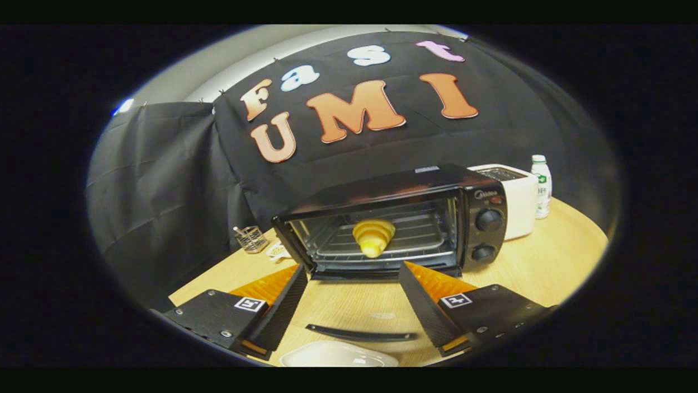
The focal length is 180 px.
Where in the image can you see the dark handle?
[361, 335]

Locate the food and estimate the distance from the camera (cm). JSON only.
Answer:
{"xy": [373, 235], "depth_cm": 30.7}

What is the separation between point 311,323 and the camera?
0.770 feet

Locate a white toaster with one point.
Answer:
[514, 199]

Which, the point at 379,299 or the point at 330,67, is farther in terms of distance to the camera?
the point at 330,67

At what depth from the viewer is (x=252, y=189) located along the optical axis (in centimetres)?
106.0

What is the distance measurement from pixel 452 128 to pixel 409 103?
0.659ft

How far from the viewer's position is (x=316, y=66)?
24.12 inches

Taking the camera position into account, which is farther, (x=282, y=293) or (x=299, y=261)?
(x=299, y=261)

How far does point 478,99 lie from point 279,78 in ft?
3.089

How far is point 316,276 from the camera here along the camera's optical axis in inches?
13.43

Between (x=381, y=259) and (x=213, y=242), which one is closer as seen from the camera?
(x=381, y=259)

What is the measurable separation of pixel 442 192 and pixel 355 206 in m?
0.119

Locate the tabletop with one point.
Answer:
(547, 263)

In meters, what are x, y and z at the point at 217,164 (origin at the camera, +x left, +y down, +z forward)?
(0.877, -0.250, 0.946)

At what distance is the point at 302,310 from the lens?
0.894 feet

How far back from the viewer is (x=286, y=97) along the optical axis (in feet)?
2.369

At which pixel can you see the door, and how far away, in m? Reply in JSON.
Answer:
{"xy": [360, 308], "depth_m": 0.254}

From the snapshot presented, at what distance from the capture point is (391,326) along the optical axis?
19.3cm

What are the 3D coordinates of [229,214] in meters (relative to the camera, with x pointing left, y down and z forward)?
(0.805, 0.132, 1.013)

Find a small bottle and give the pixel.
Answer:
(541,184)

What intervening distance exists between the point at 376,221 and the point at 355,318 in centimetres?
21.5

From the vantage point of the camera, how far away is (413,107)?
0.591 meters
